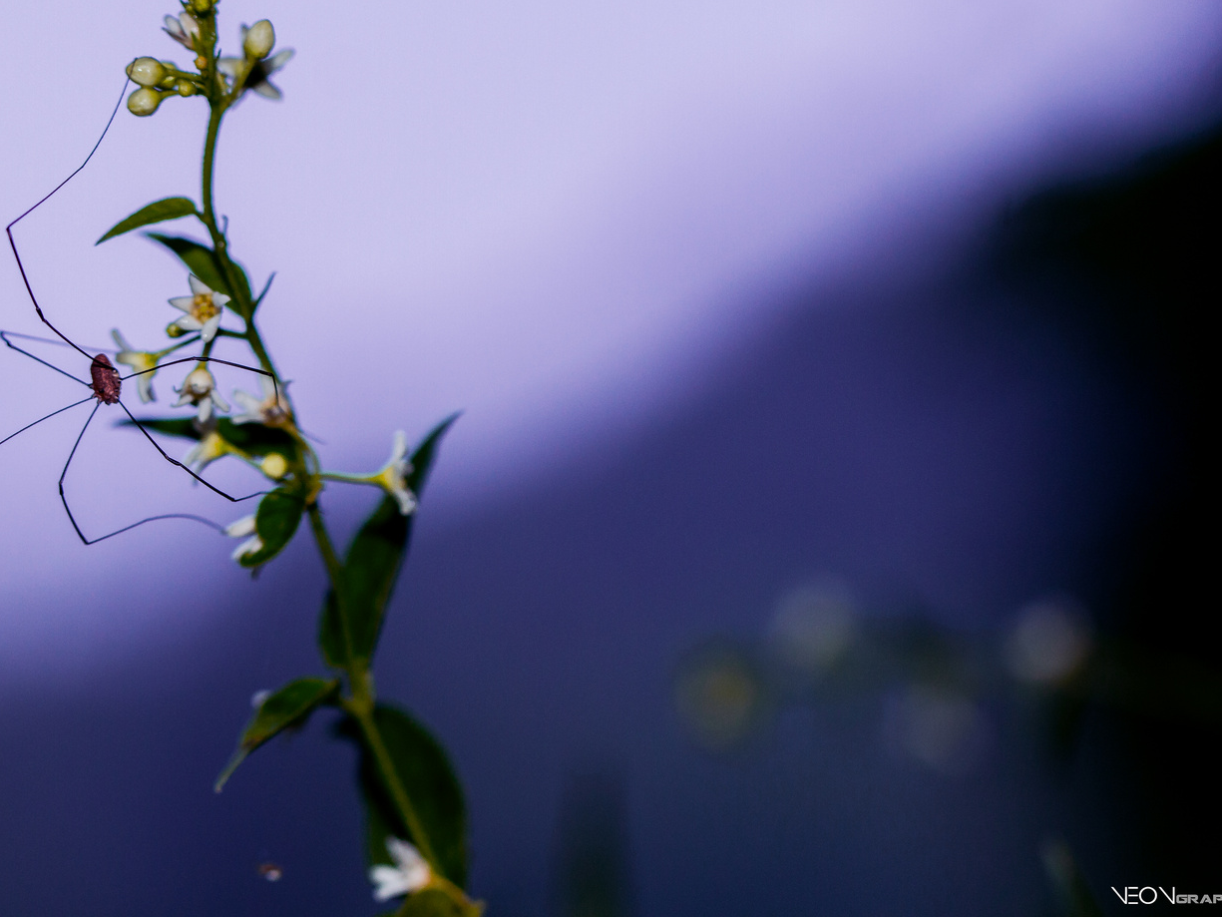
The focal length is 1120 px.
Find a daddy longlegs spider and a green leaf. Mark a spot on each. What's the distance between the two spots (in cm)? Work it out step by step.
Daddy longlegs spider: pixel (102, 397), depth ≈ 15.0 cm
Green leaf: pixel (383, 556), depth ≈ 12.1 cm
Gap across the image ≈ 4.3 cm
Depth gap = 15.0 − 12.1 = 2.9 cm
Total distance = √(gap across the image² + depth gap²) = √(4.3² + 2.9²) = 5.2 cm
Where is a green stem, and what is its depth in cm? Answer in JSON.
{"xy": [316, 517], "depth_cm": 11.1}
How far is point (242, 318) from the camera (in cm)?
10.9
